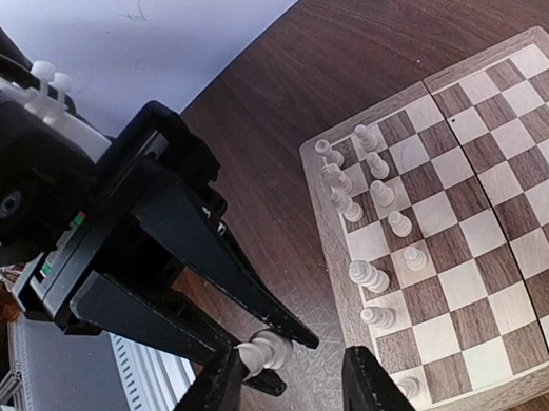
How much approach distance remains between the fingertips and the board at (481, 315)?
92 millimetres.
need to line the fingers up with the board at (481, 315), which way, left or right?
Right.
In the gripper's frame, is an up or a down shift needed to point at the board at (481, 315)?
Down.
